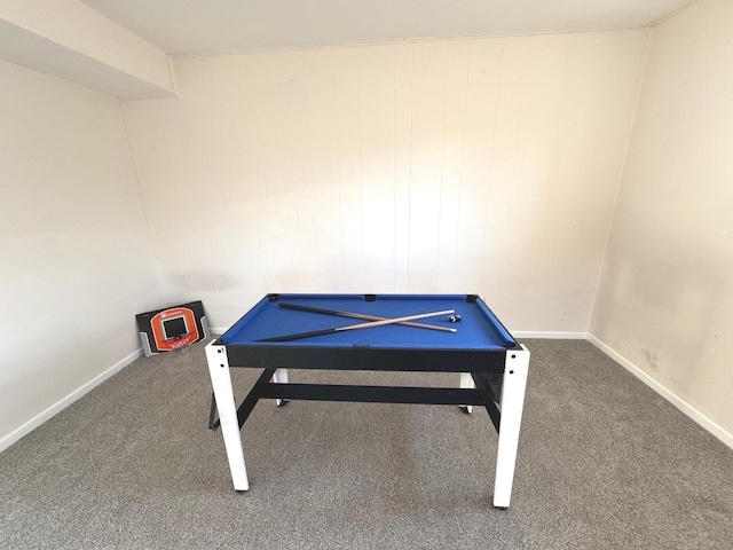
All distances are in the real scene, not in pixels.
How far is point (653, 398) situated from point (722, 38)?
2176 millimetres

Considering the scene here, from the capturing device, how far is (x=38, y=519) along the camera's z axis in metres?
1.29

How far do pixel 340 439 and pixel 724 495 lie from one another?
1.80 meters

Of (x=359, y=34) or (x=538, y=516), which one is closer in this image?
(x=538, y=516)

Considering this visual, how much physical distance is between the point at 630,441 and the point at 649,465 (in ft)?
0.51

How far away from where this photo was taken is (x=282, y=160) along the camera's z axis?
2.55 m

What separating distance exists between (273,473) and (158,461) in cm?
64

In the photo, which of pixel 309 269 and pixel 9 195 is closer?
pixel 9 195

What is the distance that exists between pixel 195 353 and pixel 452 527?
2.41 m

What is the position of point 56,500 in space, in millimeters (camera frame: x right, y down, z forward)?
(-1457, 1059, 1377)

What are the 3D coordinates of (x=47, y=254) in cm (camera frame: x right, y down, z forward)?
(-211, -13, 194)

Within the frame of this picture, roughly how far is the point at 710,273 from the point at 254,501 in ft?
9.07

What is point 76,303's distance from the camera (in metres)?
2.12

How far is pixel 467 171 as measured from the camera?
245cm

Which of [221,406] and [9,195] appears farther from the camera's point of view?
[9,195]

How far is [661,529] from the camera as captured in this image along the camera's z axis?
1.20 metres

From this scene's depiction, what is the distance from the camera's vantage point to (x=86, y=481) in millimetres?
1461

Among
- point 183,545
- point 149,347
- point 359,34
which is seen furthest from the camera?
point 149,347

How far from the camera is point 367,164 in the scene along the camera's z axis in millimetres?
2494

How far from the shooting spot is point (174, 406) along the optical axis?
1985mm

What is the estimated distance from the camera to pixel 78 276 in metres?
2.13

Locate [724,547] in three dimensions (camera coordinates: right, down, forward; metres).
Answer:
(1.39, 1.06, 1.14)

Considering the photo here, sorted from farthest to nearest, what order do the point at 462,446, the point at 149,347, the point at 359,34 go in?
the point at 149,347 → the point at 359,34 → the point at 462,446
